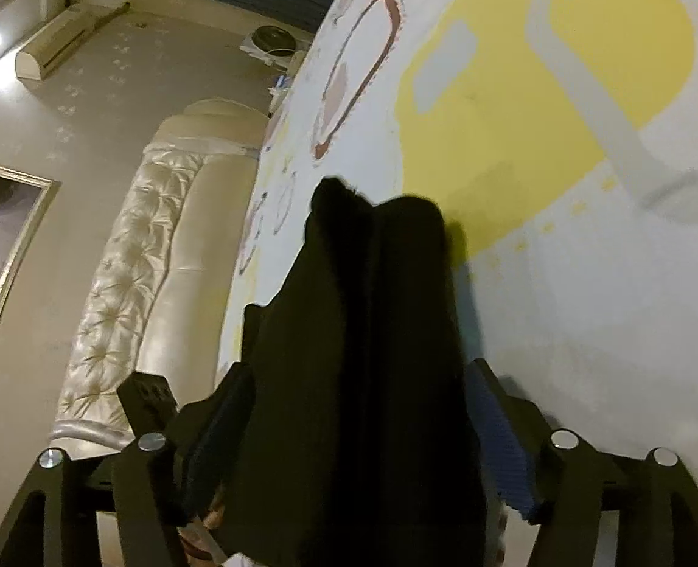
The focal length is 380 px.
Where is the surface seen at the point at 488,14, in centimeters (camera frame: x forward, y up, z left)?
(16.5, 15.4, -8.0)

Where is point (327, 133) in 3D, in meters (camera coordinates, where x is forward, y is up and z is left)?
(0.469, 0.198, 0.029)

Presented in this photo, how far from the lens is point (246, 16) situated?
7.521 ft

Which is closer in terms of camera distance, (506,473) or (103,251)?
(506,473)

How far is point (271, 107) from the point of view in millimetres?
1712

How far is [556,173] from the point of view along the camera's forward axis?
11.2cm

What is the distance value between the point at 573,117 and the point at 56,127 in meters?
2.471

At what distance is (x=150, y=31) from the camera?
2138mm

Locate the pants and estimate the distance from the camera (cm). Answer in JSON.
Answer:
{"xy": [378, 365], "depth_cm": 12.7}

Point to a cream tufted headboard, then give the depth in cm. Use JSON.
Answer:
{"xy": [141, 267], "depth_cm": 123.6}

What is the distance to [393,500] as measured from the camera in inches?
4.07

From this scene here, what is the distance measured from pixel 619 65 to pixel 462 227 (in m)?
0.098

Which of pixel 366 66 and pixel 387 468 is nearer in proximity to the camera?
pixel 387 468

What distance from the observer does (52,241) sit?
4.448ft

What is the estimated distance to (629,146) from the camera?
84mm

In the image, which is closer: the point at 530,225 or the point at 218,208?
the point at 530,225

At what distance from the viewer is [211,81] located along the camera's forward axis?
6.875 ft

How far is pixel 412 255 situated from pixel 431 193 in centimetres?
6.5

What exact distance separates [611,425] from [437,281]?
0.082 metres

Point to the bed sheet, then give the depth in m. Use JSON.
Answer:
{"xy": [634, 243], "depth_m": 0.080}
